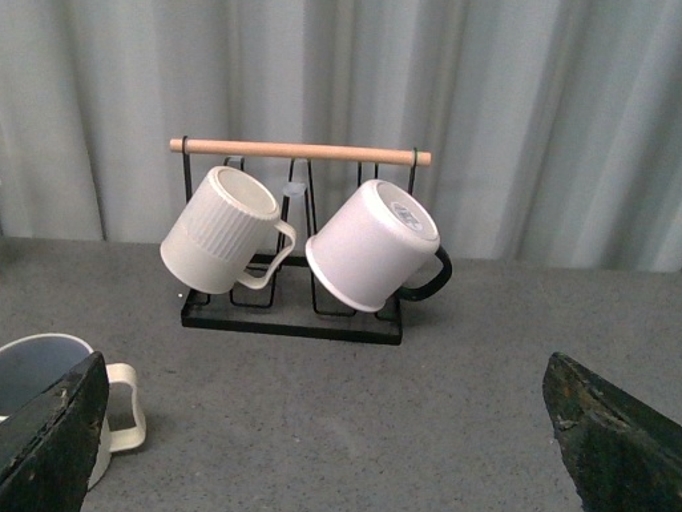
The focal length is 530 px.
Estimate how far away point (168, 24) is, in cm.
55.8
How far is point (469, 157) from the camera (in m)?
0.64
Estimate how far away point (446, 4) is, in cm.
56.0
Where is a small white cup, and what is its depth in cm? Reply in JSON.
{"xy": [382, 234], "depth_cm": 43.8}
